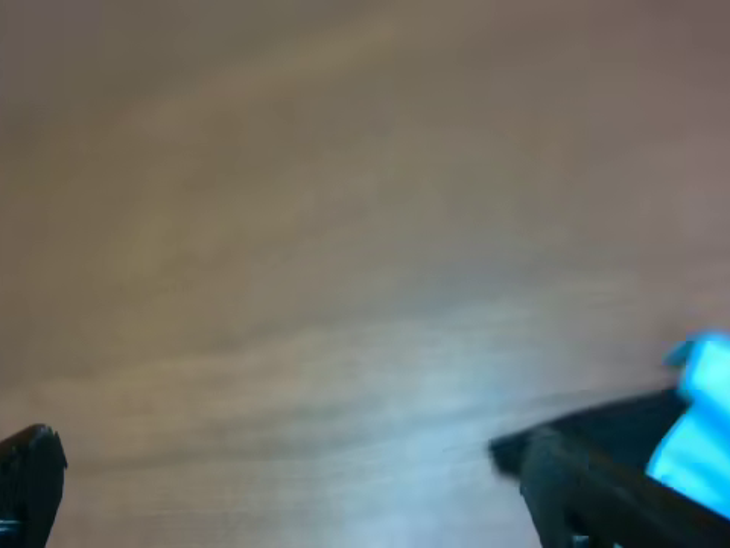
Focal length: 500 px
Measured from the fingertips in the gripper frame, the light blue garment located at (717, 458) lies 22.9 cm right, 13.0 cm down and 12.8 cm forward.
